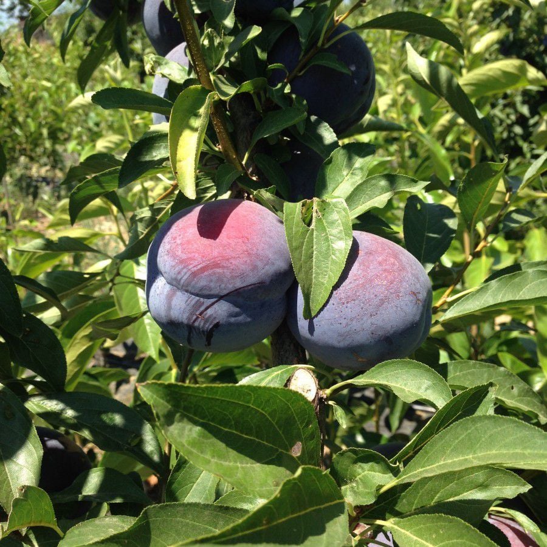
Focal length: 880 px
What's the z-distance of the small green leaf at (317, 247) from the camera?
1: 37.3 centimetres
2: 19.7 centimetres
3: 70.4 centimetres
1
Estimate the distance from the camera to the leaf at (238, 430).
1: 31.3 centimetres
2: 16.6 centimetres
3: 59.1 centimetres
1
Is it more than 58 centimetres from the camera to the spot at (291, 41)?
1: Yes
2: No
2
